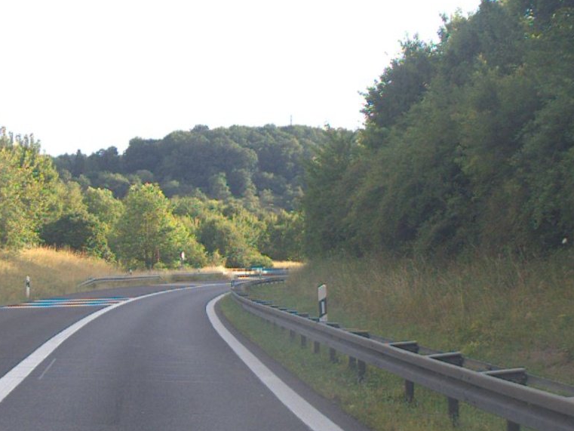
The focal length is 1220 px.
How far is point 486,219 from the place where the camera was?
28.6 m

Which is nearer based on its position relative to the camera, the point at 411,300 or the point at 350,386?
the point at 350,386

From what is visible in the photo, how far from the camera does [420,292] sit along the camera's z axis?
91.8ft

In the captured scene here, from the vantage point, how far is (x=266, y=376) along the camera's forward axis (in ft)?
58.1

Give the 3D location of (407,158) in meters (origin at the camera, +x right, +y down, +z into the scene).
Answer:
(3.45, -1.54, 35.65)

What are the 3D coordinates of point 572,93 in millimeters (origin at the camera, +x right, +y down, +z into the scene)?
(5005, -2022, 22203)

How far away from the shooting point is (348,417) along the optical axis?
42.5 ft

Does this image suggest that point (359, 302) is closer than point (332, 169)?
Yes

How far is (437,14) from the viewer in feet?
184

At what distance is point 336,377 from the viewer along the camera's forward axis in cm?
1743

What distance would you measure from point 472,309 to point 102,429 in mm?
13761

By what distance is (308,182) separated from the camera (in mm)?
60643

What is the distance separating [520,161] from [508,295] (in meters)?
2.57

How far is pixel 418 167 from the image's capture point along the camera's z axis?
34.0 meters

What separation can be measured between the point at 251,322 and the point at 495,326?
1074 centimetres

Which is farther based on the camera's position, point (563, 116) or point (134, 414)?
point (563, 116)

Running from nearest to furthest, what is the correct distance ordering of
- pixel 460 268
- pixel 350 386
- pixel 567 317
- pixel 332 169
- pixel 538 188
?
pixel 350 386, pixel 567 317, pixel 538 188, pixel 460 268, pixel 332 169

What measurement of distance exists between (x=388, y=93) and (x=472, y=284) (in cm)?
3073

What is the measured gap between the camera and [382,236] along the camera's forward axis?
3994 cm

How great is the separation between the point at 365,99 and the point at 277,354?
34574 millimetres

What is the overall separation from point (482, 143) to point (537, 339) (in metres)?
6.91

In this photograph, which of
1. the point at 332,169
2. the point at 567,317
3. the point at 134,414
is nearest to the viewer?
the point at 134,414

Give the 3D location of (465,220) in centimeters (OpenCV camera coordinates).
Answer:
(449, 14, 3158)
